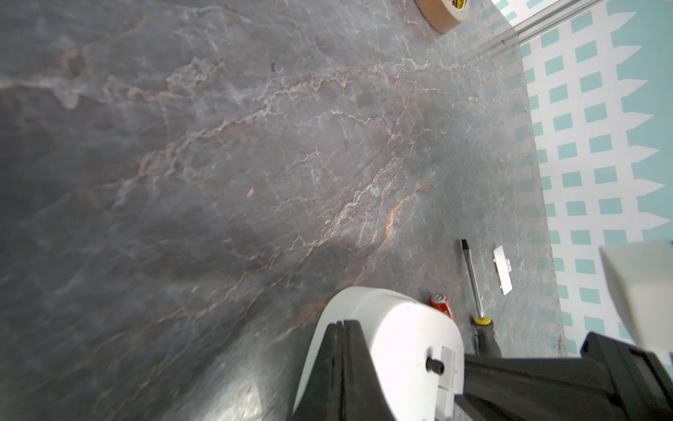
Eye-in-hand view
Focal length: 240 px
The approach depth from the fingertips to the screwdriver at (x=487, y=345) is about 0.079 meters.
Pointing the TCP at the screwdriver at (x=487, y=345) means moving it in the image down.
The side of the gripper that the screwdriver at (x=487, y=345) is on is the right.
